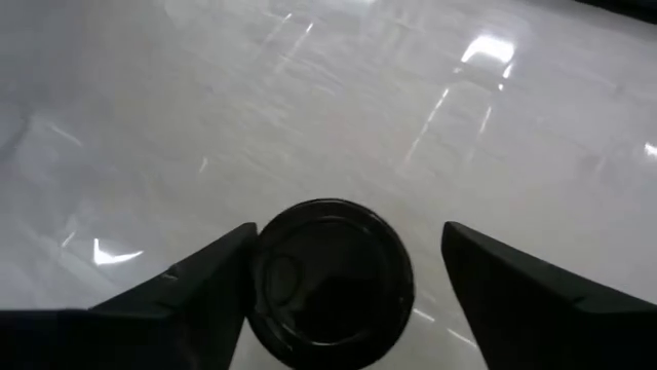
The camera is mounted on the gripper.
> I want to know how far the black lid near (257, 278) is from the camera. [cm] Answer in a sentence.
In camera coordinates, the black lid has a depth of 8.8 centimeters.
> Where is the black lid left-right relative to the gripper fingers, and how far, in cm? Answer in a sentence.
To line the gripper up with the black lid, it needs to move 2.9 centimeters left.
